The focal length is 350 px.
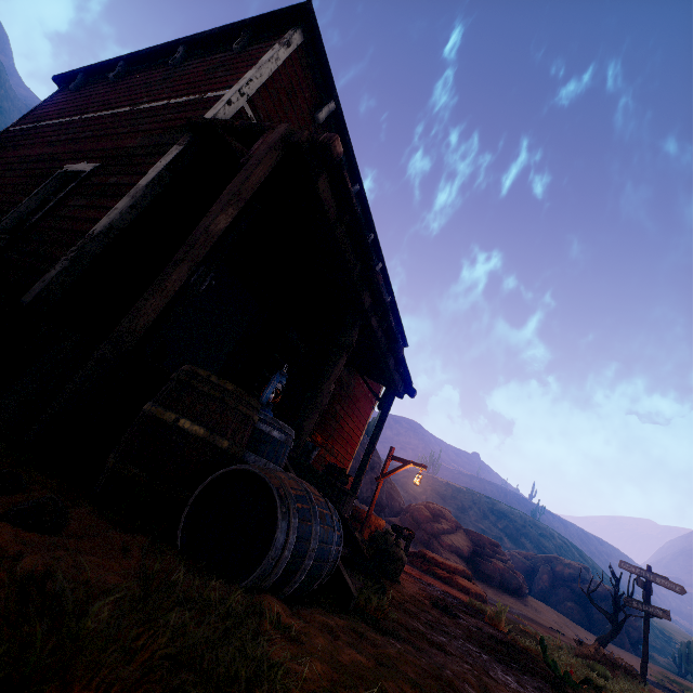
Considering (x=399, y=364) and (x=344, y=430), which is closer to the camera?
(x=399, y=364)

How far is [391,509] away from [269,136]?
34.5 metres

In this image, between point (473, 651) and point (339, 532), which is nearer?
point (339, 532)

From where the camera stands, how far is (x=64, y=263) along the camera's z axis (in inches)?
145

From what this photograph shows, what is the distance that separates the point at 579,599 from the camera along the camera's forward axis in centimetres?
3234

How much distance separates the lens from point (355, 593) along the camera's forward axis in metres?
2.62

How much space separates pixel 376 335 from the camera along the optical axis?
20.0 ft

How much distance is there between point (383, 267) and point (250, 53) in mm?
5855

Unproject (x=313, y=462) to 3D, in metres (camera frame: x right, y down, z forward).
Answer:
(-0.91, 3.19, 9.51)

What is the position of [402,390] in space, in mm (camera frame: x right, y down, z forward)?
(1315, 1034, 8172)

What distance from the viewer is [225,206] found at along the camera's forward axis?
304cm

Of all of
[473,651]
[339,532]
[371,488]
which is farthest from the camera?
[371,488]

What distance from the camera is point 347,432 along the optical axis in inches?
435

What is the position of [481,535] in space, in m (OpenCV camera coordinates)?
(9.87, 13.84, 25.38)

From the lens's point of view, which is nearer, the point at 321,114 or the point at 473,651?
the point at 473,651

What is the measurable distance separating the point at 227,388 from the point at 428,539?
26.7 m

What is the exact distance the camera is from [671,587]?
11.2m

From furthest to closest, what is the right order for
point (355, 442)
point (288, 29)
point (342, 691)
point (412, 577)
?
point (355, 442) > point (412, 577) > point (288, 29) > point (342, 691)

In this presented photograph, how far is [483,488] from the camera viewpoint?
7744cm

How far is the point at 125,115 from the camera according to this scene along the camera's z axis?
6.15 m

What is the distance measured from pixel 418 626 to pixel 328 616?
1.77m

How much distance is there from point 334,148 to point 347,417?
8491 mm

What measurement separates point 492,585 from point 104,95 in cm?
2922
